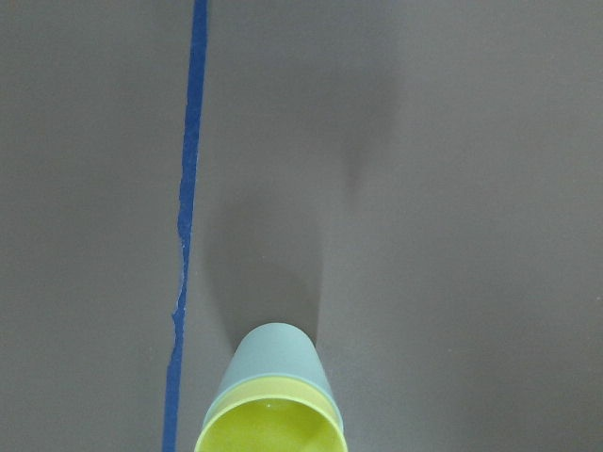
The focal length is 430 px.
what depth is the surface at column 347, row 73 at
Use cm. No need to be exact. Format: JSON

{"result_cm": 28}

what depth is the surface at column 524, row 418 at
Use cm. No need to be exact. Format: JSON

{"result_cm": 32}

what depth is the surface at column 46, row 55 at
Use cm. No need to be exact. Format: JSON

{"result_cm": 28}

